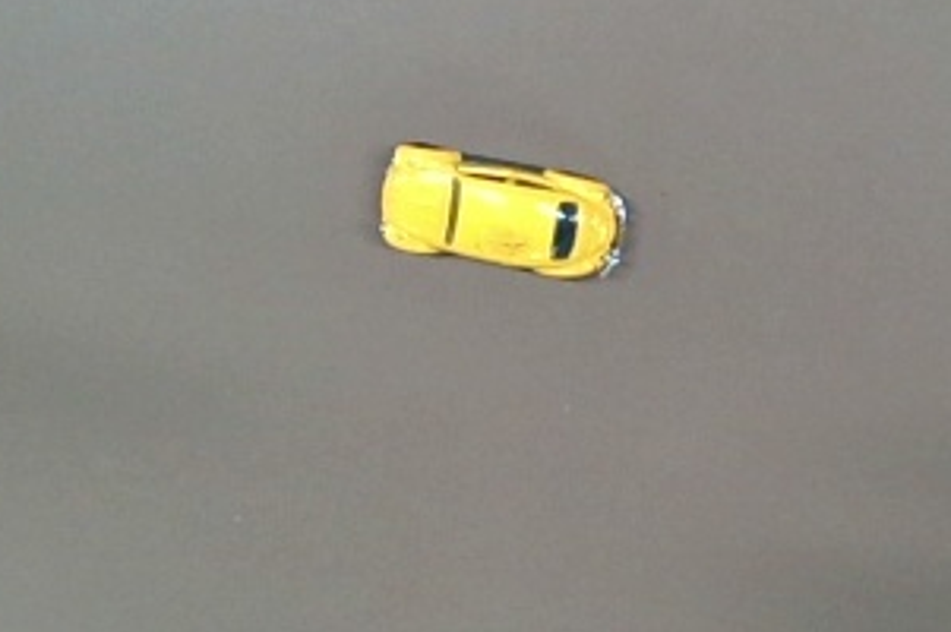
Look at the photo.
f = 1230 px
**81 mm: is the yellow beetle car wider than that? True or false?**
false

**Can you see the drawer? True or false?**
false

